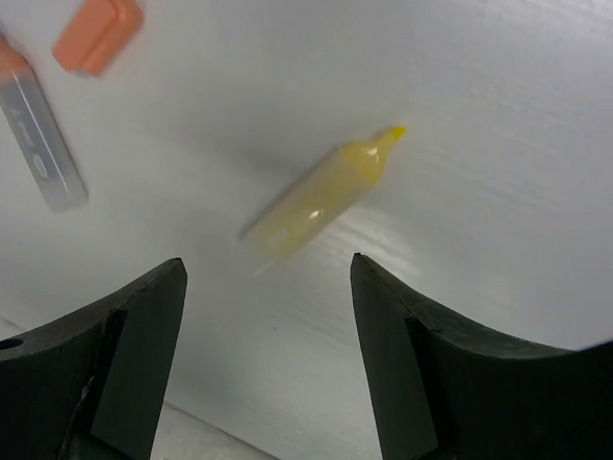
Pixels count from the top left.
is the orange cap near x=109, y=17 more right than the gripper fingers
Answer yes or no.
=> no
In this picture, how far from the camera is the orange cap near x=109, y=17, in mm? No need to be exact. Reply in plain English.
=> Maybe 187 mm.
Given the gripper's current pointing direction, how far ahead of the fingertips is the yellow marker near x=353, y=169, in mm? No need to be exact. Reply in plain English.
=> Something like 52 mm.
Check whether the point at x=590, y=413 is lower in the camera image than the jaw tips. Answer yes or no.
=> Yes.
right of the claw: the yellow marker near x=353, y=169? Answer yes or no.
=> yes
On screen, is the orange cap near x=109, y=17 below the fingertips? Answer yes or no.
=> No.
